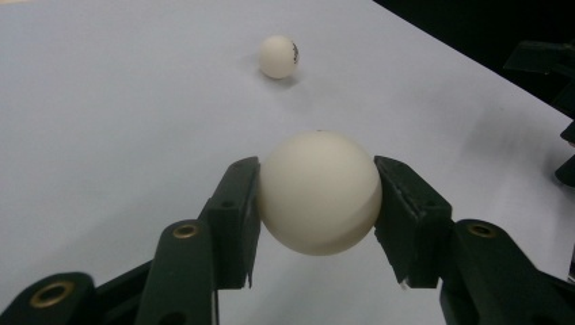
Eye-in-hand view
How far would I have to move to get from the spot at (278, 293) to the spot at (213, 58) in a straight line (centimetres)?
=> 22.7 cm
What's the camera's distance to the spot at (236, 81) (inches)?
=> 11.0 in
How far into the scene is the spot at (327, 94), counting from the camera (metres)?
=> 0.302 m
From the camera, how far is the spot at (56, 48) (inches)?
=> 9.8 in
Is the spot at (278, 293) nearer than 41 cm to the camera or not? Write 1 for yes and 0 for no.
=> 1
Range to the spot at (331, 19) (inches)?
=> 16.1 in
